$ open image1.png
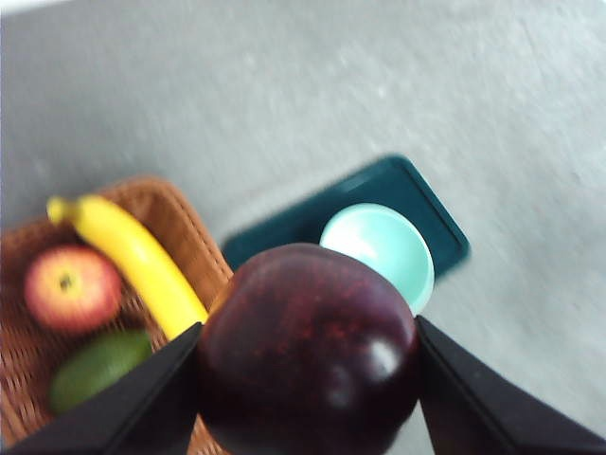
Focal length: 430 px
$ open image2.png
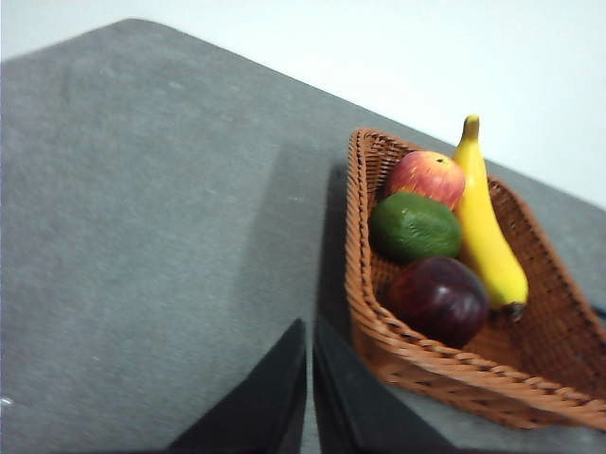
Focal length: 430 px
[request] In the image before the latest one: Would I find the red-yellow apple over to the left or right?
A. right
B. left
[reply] B
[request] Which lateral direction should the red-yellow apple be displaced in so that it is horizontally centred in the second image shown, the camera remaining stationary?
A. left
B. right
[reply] A
